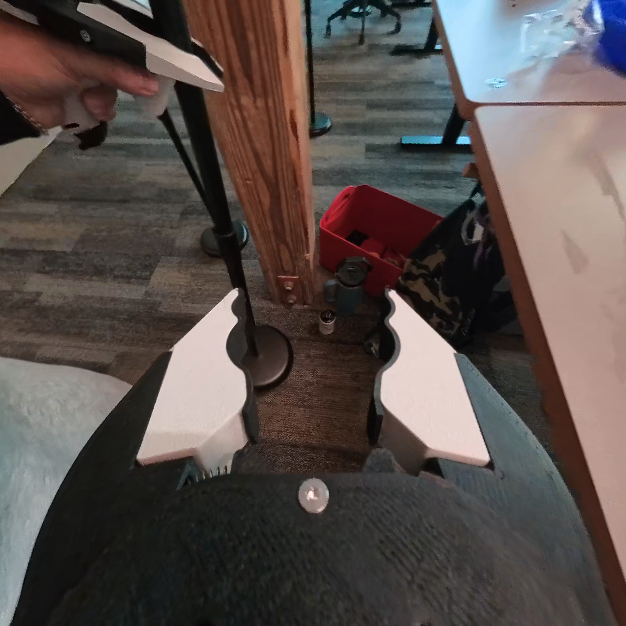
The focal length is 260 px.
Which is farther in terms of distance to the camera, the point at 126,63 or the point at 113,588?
the point at 126,63

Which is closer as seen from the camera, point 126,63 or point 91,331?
point 126,63

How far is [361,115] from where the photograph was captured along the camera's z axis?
180.9 cm

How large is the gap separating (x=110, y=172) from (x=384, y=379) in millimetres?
2231

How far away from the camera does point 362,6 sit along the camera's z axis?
7.495 feet

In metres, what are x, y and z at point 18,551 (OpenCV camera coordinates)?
(-0.128, 0.104, 0.114)

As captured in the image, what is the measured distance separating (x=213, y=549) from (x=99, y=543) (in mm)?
22

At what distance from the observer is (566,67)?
1.747 feet

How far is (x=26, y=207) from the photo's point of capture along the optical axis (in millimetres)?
1542

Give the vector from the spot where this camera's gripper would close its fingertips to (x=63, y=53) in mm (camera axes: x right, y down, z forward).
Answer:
(-182, -175, 39)

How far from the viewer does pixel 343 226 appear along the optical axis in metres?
1.165

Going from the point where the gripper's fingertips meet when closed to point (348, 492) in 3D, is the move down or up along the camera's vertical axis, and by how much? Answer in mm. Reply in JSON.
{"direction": "down", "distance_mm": 49}

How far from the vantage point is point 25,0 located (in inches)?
6.53

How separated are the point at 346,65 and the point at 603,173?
8.360 ft

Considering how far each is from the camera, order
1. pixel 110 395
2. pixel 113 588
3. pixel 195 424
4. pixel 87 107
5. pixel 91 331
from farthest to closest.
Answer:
pixel 91 331 > pixel 110 395 > pixel 87 107 > pixel 195 424 > pixel 113 588

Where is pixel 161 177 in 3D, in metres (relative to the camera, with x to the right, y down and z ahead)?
(-0.924, -0.826, 1.605)

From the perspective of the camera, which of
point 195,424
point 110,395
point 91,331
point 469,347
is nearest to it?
point 195,424

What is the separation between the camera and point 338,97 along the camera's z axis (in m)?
1.934

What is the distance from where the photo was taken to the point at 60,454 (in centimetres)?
15.4

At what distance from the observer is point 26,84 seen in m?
0.196

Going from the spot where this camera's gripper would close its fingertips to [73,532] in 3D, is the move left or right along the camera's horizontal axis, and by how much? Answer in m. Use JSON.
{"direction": "left", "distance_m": 0.044}

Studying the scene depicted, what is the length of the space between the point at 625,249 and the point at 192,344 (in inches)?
19.50

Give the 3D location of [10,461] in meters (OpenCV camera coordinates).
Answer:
(-0.166, 0.081, 0.144)

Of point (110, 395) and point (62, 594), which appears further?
point (110, 395)

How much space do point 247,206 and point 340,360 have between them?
2.081 ft

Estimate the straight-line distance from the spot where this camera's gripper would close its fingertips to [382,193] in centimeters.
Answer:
106.9

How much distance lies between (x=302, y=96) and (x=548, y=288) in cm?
56.4
